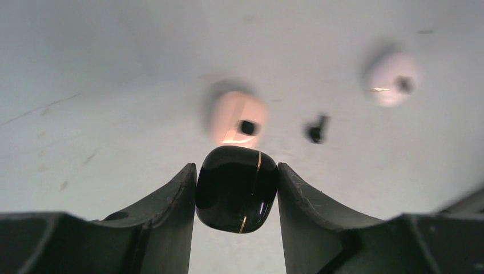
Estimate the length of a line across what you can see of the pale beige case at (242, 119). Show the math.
Actual span ≈ 4.7 cm
Edge pixels: (212, 117), (265, 121)
Span in pixels = √((265 - 212)² + (121 - 117)²) = 53 px
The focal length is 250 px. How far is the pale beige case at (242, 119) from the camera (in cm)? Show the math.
Depth = focal length × actual span / span in pixels = 250 × 4.7 / 53 = 22.2 cm
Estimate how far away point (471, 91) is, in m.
0.309
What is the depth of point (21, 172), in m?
0.192
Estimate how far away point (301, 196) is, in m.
0.093
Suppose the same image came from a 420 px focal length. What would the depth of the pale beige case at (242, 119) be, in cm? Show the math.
Depth = focal length × actual span / span in pixels = 420 × 4.7 / 53 = 37.2 cm
